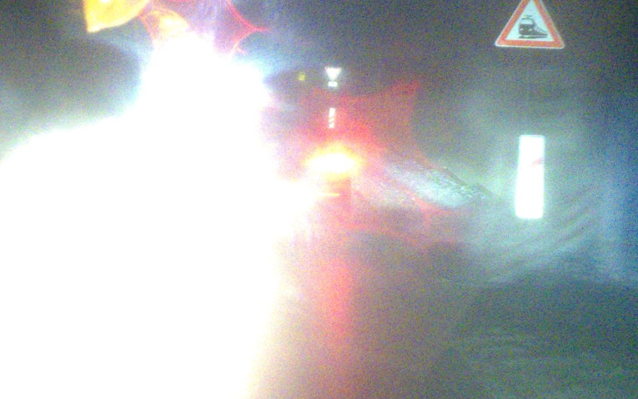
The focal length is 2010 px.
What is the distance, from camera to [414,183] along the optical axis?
24712mm

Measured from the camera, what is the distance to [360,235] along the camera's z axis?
81.2 feet

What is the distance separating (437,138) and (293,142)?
69.7 inches

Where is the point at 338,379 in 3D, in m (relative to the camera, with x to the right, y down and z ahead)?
(0.12, 1.11, 12.55)

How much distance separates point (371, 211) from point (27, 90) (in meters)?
36.9

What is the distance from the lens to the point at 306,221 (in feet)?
80.9

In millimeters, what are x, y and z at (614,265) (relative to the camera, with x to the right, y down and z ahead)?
(3573, 793, 24395)

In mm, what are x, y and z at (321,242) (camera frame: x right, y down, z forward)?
(27, 521, 24672)

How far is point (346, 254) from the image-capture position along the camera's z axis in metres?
24.7

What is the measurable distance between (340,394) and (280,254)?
1256 cm

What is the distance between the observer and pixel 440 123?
24.6 meters

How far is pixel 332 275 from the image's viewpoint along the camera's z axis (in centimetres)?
2467

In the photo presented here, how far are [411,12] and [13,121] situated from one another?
37049 mm

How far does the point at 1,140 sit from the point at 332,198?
36.9 m

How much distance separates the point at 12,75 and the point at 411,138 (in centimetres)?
3761

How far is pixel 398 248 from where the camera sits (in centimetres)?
2448

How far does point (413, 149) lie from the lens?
2471 centimetres

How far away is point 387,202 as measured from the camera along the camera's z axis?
24.7 m
